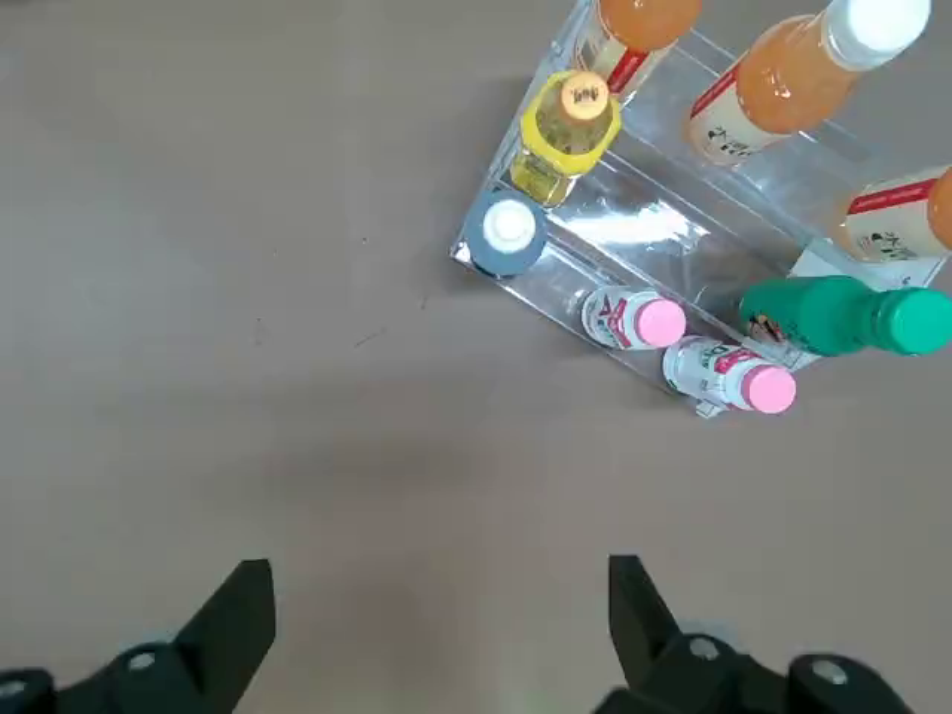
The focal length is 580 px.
Locate a yellow bottle and estimate the distance from the camera (cm). It may not be in the frame, in which case answer skip.

(565, 134), 36.7 cm

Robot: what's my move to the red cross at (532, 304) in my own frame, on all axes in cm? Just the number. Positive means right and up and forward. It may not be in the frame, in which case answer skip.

skip

Locate a green bottle with one point. It may not be in the frame, in which case answer skip.

(842, 317)

